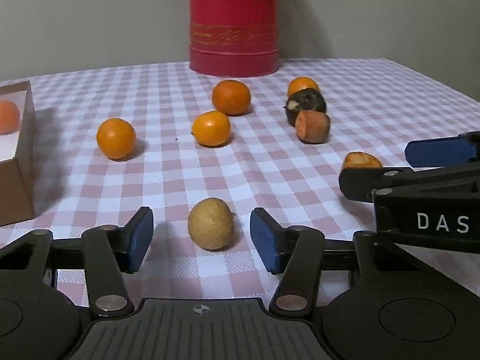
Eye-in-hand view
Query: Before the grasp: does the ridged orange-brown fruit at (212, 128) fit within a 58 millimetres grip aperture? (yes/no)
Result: yes
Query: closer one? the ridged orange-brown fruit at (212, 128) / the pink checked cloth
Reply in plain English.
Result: The ridged orange-brown fruit is closer to the camera.
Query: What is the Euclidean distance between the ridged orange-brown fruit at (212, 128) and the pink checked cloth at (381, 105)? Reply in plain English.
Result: 249 millimetres
